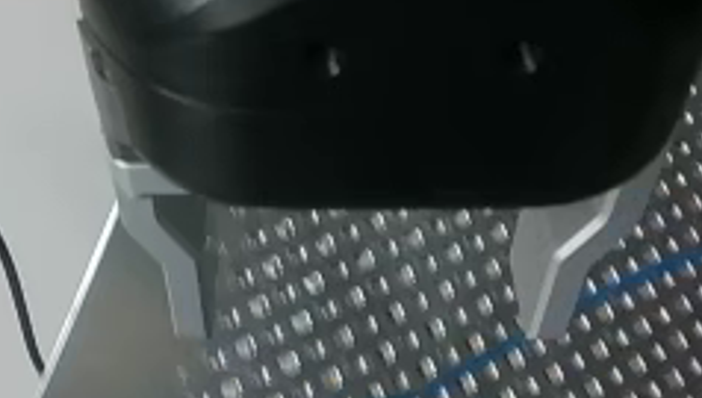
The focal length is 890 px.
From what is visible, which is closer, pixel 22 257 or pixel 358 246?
pixel 22 257

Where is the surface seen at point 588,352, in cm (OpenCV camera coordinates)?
(11.3, 7.3, 43.0)

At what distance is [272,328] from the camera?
1.276 feet

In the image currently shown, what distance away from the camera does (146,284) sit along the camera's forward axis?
1.247 ft

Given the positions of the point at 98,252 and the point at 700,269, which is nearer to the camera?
the point at 98,252

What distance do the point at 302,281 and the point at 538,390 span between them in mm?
121

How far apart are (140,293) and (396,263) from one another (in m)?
0.120

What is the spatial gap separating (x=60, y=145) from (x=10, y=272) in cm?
6.5

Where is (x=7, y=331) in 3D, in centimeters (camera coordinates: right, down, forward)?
(-14.2, 5.4, 35.9)

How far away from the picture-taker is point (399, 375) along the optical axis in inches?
15.65

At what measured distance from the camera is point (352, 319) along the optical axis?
40.1 centimetres

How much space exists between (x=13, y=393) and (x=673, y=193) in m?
0.344

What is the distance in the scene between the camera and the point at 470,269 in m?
0.431

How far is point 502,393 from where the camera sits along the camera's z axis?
0.411 meters

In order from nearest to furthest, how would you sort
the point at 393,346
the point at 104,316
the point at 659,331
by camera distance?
the point at 104,316
the point at 393,346
the point at 659,331

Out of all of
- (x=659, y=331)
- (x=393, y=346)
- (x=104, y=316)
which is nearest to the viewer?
(x=104, y=316)

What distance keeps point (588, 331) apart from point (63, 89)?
272 mm

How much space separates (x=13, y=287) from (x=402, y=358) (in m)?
0.171

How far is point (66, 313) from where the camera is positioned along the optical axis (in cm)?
36.8

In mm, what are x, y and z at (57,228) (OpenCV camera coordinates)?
(-127, 13, 383)

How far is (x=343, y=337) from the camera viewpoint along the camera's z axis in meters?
0.399

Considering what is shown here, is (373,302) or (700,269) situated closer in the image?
(373,302)

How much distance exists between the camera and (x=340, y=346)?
0.394 metres
